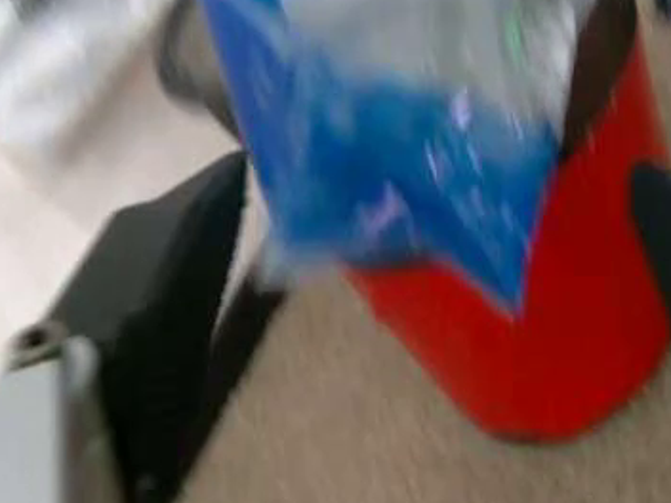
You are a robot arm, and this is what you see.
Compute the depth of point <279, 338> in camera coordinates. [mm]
~602 mm

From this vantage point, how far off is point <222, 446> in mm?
~576 mm

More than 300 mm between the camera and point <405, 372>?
Yes

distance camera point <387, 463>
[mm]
~452 mm

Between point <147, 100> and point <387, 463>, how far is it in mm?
~292 mm

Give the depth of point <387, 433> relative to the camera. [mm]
~465 mm

